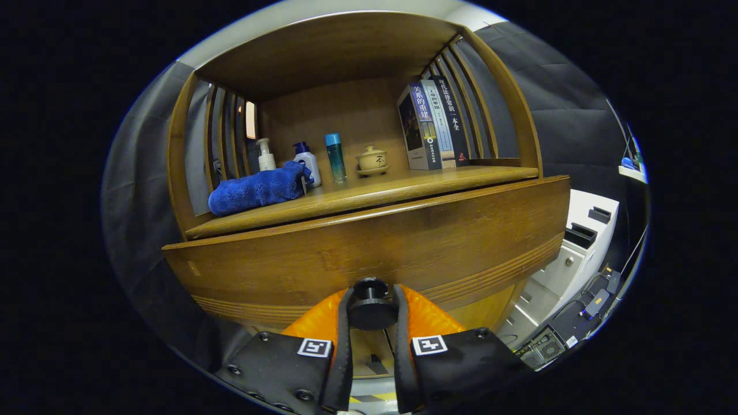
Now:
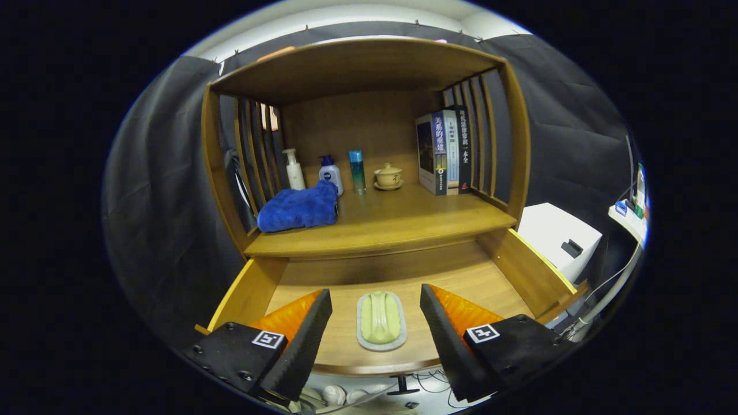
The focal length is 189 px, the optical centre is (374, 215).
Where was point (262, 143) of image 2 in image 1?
[232, 130]
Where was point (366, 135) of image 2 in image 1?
[346, 123]
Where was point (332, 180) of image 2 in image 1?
[306, 165]
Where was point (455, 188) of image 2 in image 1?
[451, 159]
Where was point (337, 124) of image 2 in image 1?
[314, 114]
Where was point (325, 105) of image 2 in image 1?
[302, 98]
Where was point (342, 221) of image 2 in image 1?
[307, 196]
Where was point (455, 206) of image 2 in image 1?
[455, 170]
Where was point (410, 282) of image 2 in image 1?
hidden
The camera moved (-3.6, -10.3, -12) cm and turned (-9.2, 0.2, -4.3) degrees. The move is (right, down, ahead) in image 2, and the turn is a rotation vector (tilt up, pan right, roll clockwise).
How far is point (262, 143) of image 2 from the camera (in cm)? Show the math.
In image 1: (232, 130)
Lens distortion: too large to triangulate
Estimated depth: about 38.6 cm
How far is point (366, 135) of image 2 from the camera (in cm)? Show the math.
In image 1: (346, 123)
Lens distortion: too large to triangulate
Estimated depth: about 55.9 cm
